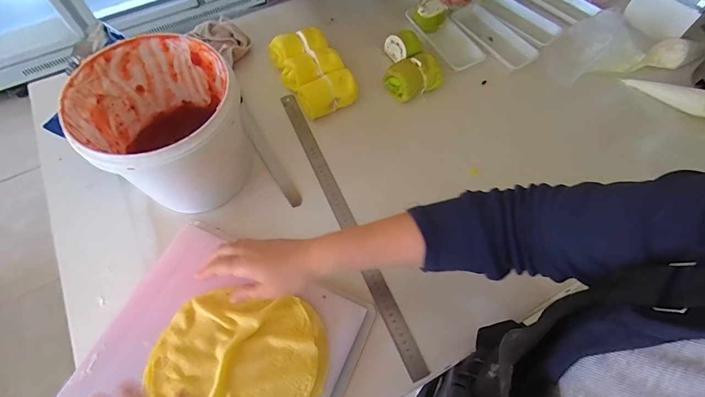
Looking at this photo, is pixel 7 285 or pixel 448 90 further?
pixel 7 285

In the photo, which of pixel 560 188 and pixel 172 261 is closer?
pixel 560 188

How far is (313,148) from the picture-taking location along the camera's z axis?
645 millimetres

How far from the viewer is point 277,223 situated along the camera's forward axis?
57.5 centimetres

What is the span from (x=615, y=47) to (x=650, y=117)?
6.24 inches

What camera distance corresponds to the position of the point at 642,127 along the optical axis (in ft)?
2.343

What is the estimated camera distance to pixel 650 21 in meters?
0.751

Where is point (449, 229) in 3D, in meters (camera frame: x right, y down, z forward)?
(0.102, 0.032, 0.377)

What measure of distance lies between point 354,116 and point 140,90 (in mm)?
356

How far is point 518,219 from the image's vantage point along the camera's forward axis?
0.358 m

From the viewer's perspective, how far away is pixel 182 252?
535 mm

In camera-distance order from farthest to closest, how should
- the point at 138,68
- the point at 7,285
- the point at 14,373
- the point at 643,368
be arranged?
the point at 7,285
the point at 14,373
the point at 138,68
the point at 643,368

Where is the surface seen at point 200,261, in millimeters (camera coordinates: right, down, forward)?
(-224, 93, 530)

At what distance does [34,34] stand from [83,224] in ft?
5.887

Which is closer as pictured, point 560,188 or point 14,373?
point 560,188

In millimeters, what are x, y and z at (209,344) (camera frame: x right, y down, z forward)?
(-184, 188, 462)

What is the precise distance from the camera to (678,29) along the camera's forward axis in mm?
750

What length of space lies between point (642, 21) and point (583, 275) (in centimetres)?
74.7

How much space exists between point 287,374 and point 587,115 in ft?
2.424

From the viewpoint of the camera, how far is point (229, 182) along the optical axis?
580 mm

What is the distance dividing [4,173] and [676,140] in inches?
101.58

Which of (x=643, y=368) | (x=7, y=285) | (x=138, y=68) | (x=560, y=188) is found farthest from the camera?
(x=7, y=285)

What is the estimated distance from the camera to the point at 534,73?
0.734 metres
